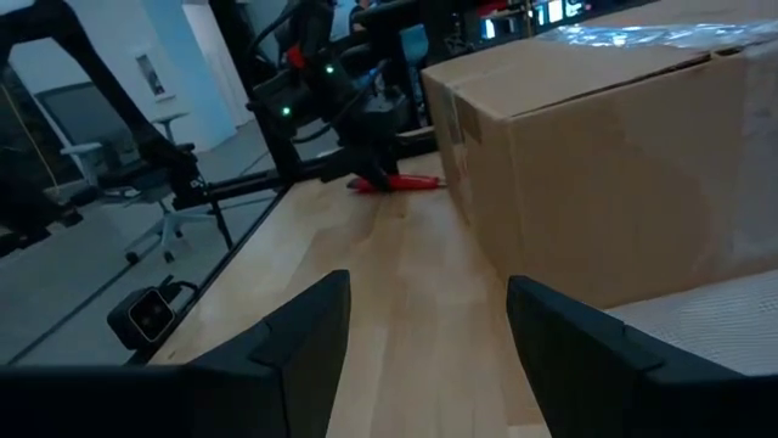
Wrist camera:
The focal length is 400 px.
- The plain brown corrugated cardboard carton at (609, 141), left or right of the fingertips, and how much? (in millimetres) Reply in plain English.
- The off-center distance of the plain brown corrugated cardboard carton at (609, 141) from the gripper centerline is 115 mm to the right.
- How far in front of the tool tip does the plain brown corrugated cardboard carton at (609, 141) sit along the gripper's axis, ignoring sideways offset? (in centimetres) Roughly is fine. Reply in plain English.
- Only counting the approach direction, the plain brown corrugated cardboard carton at (609, 141) is forward of the fingertip plane by 13 cm.
